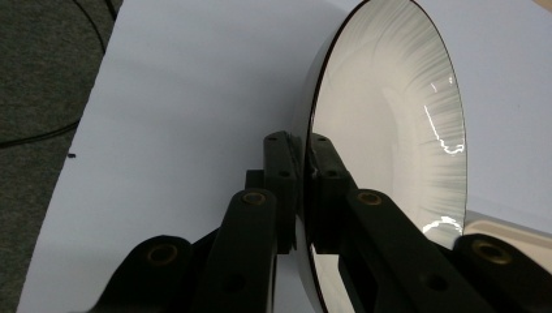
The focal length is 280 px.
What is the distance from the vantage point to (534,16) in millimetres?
264

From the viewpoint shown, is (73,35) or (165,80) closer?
(165,80)

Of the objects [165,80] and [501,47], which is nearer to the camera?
[165,80]

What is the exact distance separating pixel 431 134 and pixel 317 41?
104 mm

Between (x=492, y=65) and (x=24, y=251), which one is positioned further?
(x=24, y=251)

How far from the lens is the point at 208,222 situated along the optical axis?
0.153 metres

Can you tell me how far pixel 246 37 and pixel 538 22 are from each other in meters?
0.287

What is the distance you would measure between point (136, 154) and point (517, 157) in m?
0.301

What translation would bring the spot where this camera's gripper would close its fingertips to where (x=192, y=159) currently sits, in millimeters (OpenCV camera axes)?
(-55, 0, 42)

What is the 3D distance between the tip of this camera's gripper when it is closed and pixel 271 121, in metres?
0.062

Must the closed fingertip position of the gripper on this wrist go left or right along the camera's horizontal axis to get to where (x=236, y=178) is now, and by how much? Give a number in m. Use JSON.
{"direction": "left", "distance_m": 0.032}

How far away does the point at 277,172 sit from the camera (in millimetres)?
86

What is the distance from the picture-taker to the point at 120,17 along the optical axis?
14.6cm

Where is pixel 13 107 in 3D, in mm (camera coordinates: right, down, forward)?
(-607, -114, 649)

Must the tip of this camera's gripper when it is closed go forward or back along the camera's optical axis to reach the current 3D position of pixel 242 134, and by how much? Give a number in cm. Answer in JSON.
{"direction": "forward", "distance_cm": 5.1}

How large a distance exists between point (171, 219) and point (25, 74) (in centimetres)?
77.3

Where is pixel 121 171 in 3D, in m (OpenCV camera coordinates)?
(-0.078, 0.007, 0.141)

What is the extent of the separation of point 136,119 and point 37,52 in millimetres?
757

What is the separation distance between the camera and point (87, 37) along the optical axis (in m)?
0.706

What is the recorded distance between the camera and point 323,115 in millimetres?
170

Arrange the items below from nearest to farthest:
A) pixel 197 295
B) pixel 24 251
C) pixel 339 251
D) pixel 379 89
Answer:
1. pixel 197 295
2. pixel 339 251
3. pixel 379 89
4. pixel 24 251

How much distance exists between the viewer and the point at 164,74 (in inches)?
5.96

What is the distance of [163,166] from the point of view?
148 mm

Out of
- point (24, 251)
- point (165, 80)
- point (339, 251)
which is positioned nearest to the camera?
point (339, 251)

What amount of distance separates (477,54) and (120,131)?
0.895 ft

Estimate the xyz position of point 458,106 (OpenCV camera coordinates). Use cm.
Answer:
(12.5, -3.4, 19.2)

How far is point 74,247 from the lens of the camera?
132 mm
